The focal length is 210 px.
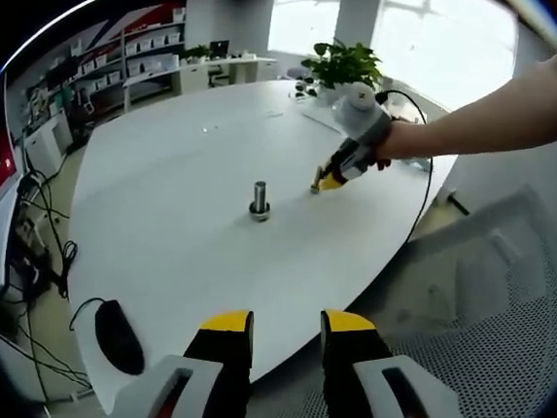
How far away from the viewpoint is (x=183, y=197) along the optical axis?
372mm

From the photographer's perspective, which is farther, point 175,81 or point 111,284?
point 175,81

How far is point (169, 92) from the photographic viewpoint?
12.600ft

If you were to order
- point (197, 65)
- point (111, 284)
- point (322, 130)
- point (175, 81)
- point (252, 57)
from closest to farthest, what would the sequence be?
point (111, 284) → point (322, 130) → point (197, 65) → point (175, 81) → point (252, 57)

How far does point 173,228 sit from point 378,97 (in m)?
0.383

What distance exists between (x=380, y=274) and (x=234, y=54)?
427.6 cm

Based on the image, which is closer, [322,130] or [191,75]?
[322,130]

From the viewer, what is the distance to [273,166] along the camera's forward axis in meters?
0.463

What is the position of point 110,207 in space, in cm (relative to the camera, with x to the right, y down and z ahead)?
(-36.7, -1.0, 33.9)

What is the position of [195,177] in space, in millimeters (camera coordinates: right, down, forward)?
(-178, -70, 417)

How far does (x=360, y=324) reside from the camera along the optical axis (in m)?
0.082

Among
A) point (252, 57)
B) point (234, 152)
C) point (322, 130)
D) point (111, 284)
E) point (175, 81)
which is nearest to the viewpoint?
point (111, 284)

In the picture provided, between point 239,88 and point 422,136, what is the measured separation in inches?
41.01

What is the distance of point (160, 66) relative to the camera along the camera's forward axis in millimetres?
2310

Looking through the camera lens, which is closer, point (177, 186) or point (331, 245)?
point (331, 245)

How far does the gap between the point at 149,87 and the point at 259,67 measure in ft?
10.522

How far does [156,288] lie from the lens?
24.5 cm

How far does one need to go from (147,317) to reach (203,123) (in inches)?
23.65

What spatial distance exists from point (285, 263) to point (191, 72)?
10.362 feet

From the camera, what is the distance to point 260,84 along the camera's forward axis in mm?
1117

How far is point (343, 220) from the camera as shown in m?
0.365

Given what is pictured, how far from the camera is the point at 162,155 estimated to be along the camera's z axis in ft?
1.573

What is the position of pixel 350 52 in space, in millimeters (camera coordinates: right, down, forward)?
(354, -804, 773)
